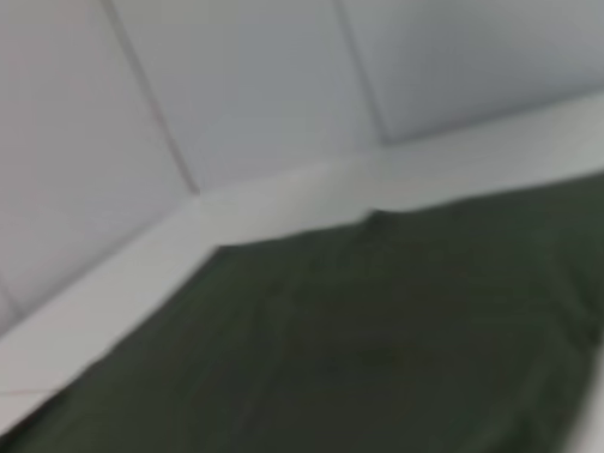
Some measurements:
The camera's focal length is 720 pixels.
Measured from the camera, the spot at (415, 54) is 1.05 m away.
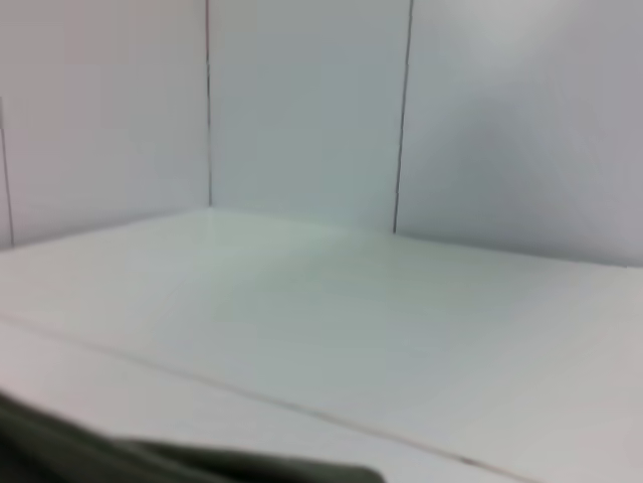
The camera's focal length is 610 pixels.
Measured from the camera, the spot at (389, 121) is 1.00 m away.
